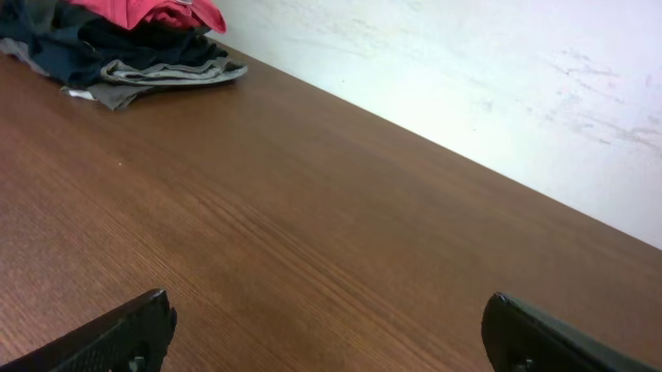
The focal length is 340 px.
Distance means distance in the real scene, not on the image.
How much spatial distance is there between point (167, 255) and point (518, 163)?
545mm

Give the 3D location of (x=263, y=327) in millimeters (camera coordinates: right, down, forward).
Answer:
(-50, 110, 258)

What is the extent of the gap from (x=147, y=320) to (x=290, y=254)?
0.244 m

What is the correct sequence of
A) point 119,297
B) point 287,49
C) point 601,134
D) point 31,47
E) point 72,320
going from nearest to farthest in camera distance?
point 72,320, point 119,297, point 31,47, point 601,134, point 287,49

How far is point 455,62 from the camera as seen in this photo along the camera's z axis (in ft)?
1.802

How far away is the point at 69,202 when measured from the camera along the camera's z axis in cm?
30.8

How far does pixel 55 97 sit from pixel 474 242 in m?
0.570

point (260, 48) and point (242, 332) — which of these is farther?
point (260, 48)

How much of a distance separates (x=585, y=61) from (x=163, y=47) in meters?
0.615

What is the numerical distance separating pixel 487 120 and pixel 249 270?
0.465 meters

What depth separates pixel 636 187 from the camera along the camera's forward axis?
1.611 feet

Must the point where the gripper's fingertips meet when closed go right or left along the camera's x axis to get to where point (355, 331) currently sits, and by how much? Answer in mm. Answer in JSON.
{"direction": "right", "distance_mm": 22}

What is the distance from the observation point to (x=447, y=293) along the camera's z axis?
0.330 metres

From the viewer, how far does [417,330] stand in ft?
0.948

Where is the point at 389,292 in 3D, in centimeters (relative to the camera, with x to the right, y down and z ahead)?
(5.8, 10.1, 31.5)

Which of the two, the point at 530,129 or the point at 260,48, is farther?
the point at 260,48

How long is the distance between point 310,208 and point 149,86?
1.012 feet

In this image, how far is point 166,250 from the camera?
292 millimetres

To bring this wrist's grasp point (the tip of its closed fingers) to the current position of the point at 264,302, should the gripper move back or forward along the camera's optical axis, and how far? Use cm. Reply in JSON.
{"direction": "forward", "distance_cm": 18.1}

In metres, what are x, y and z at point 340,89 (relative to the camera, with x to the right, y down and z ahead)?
(0.026, -0.194, 0.679)

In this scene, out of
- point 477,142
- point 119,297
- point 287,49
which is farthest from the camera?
point 287,49

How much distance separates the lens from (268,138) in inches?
19.14

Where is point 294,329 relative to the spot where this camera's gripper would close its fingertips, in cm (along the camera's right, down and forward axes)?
(-2.6, 7.8, 16.8)

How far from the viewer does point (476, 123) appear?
1.876ft

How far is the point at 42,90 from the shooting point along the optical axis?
44.4cm

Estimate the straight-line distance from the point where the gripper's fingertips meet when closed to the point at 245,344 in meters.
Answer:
0.181

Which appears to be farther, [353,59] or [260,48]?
[260,48]
